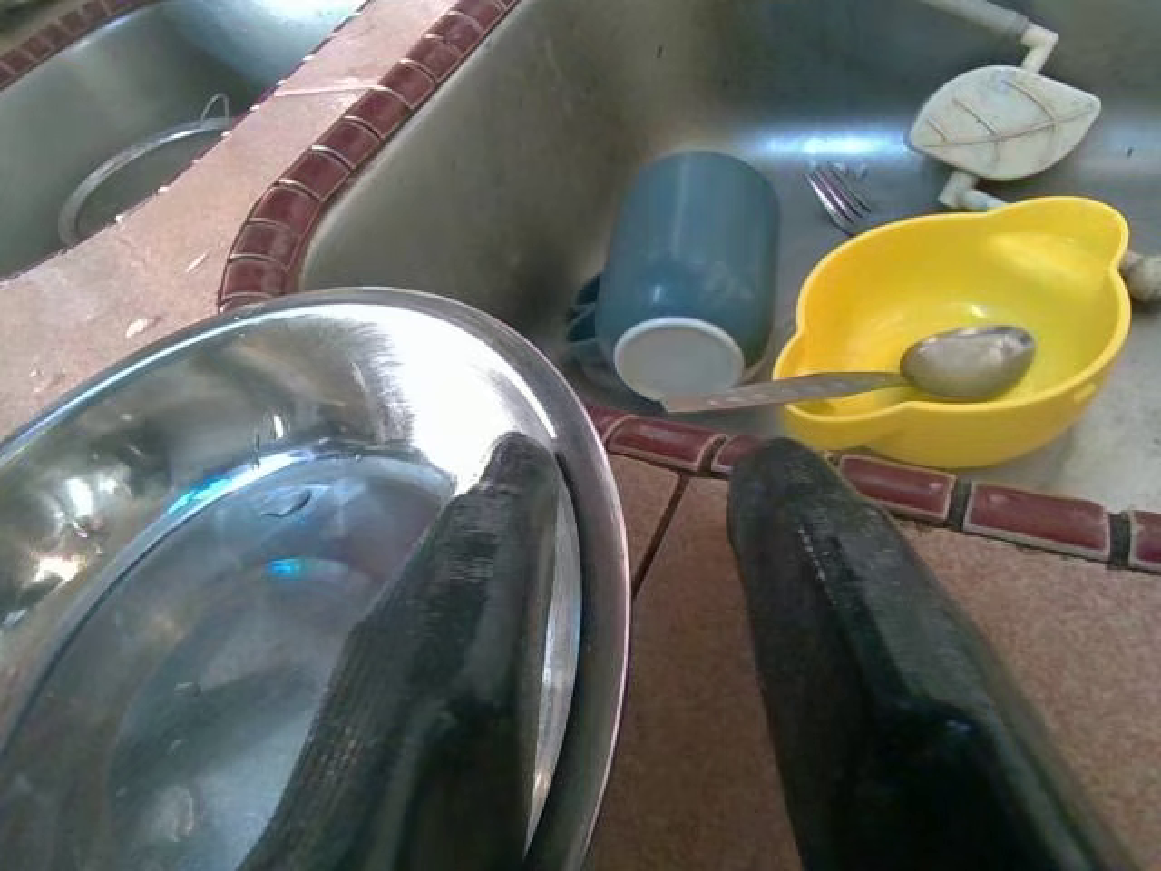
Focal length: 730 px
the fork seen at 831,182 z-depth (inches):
15.8
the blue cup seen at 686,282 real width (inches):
3.0
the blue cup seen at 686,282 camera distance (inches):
12.1
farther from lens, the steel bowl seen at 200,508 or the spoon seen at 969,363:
spoon
